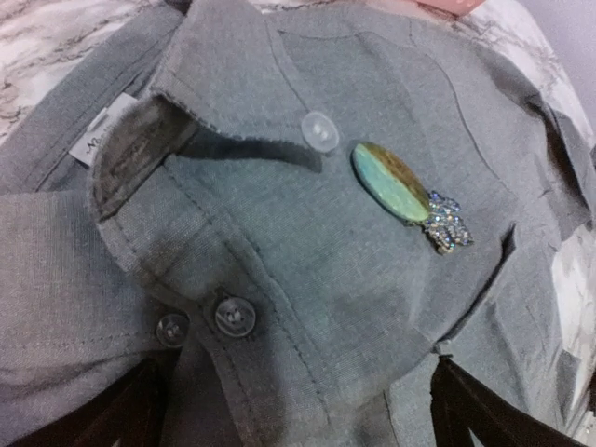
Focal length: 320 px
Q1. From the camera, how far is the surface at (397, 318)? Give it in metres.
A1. 0.113 m

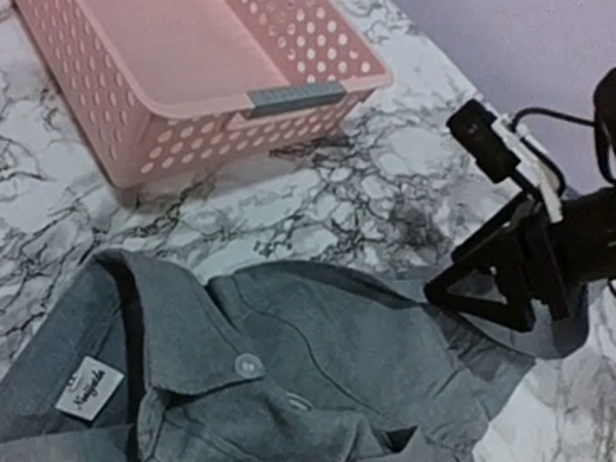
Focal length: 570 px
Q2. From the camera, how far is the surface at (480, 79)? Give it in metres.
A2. 0.726 m

